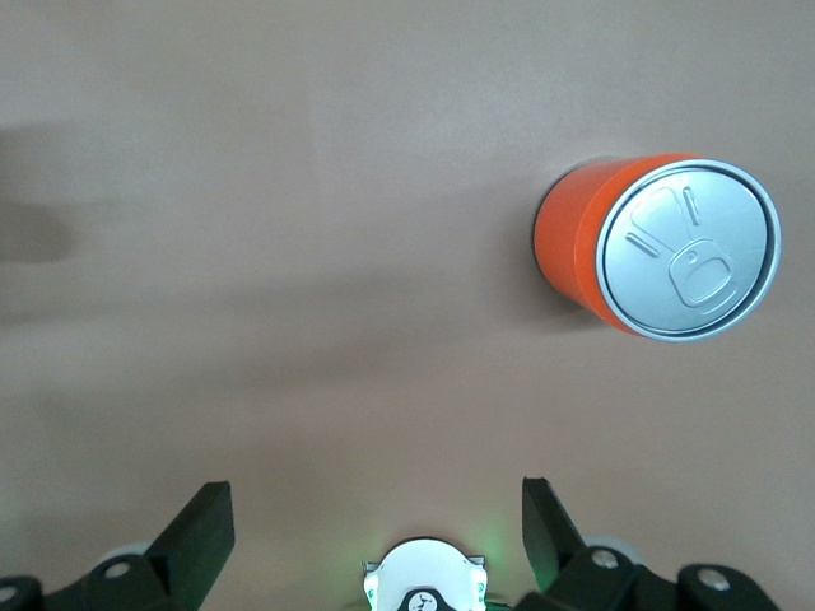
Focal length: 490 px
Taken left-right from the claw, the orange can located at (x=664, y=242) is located 24 centimetres to the right.
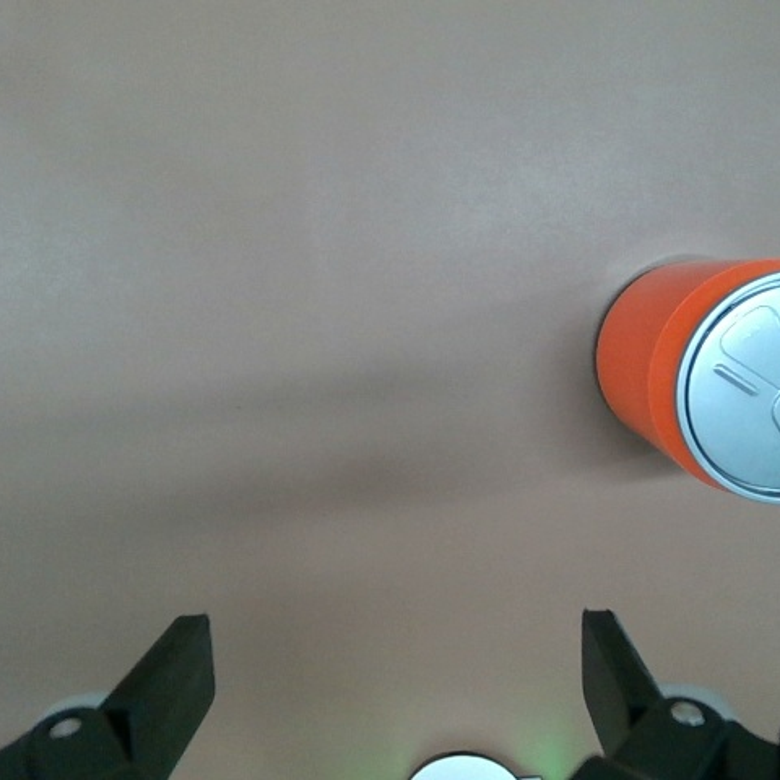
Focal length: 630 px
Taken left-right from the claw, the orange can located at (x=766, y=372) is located 23 centimetres to the right.
